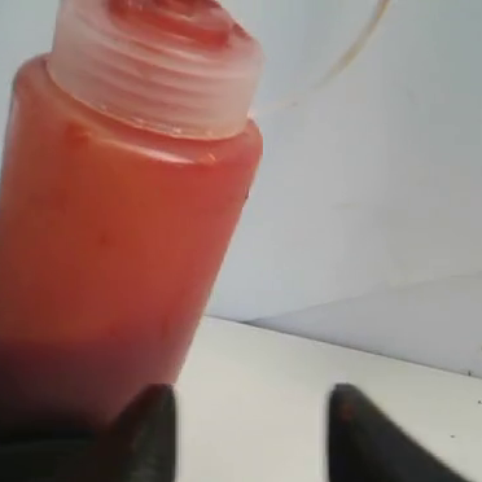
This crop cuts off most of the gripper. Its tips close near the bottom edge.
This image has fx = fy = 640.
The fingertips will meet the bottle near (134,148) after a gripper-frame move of 0.02 m to the left, 0.06 m up and 0.01 m forward.
